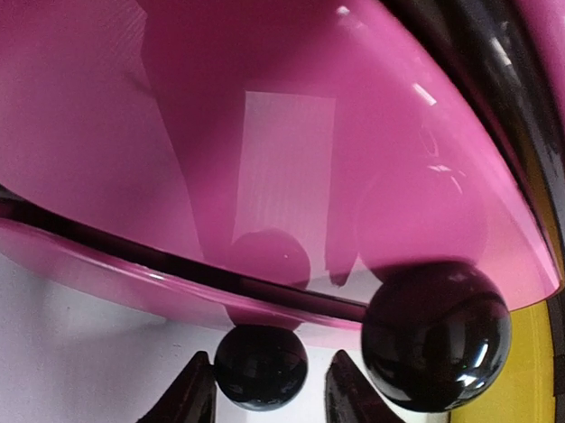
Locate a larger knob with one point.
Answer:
(436, 334)

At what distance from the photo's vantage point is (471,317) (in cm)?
5.0

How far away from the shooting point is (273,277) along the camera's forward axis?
71 millimetres

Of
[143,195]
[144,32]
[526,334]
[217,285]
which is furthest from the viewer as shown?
[526,334]

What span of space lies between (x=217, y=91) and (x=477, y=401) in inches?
11.39

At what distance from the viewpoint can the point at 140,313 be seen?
0.105 metres

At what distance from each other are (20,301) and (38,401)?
36mm

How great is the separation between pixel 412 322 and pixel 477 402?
0.778 ft

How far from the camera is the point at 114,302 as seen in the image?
3.86 inches

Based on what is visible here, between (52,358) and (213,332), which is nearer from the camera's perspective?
(52,358)

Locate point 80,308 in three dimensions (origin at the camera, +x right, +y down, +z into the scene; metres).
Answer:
(-0.073, 0.035, 0.091)

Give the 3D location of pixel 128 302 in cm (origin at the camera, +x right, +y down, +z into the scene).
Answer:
(-5.4, 3.2, 9.6)

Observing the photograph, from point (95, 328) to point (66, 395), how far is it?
2.8 cm

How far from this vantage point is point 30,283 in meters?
0.082

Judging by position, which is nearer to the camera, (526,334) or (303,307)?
(303,307)

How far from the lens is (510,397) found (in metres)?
0.164

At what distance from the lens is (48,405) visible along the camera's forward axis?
6.9 cm

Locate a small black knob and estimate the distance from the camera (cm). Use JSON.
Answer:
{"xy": [262, 367], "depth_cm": 8.2}

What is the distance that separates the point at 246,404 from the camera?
3.24 inches
